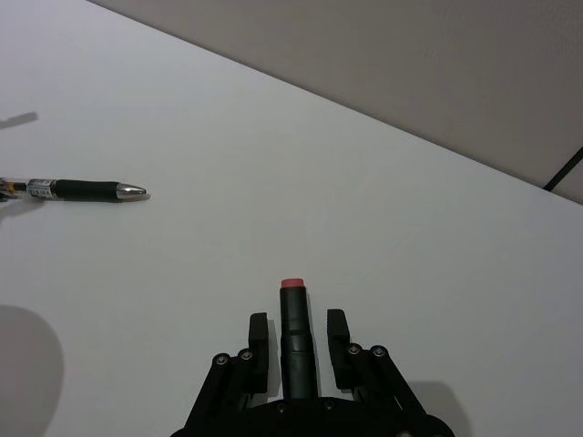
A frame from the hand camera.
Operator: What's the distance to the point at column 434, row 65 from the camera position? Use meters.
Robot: 0.215 m
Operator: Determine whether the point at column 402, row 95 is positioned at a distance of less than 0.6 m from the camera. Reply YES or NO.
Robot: YES
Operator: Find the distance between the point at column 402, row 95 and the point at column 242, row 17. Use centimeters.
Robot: 13.9 cm
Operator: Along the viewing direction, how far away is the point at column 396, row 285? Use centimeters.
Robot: 19.9 cm
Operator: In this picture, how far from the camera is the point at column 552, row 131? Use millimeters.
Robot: 202 mm
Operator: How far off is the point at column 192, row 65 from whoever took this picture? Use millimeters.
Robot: 306 mm
